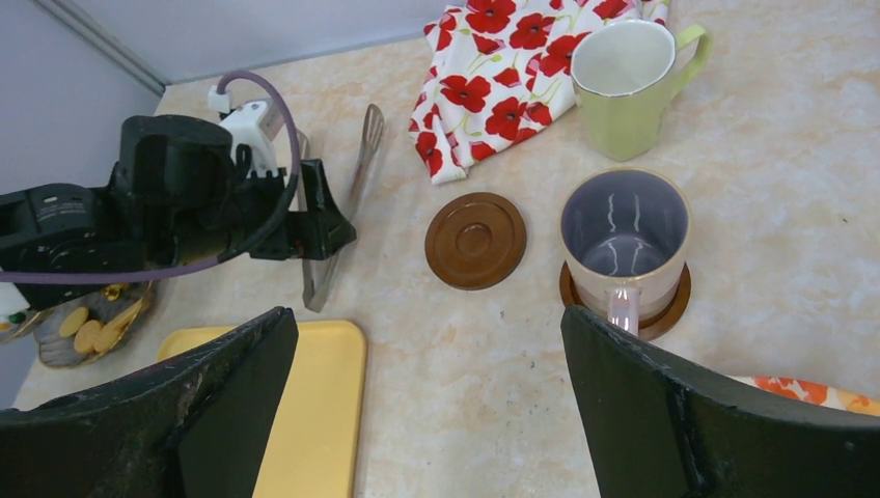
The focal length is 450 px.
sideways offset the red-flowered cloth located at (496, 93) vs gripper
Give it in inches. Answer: 2.8 in to the right
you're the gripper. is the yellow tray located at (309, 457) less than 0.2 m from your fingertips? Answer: No
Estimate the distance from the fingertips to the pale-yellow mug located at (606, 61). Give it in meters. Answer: About 0.355 m
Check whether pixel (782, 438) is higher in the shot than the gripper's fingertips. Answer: No
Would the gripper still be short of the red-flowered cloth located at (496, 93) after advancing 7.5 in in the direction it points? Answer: Yes
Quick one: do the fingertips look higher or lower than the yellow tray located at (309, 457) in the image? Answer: Higher
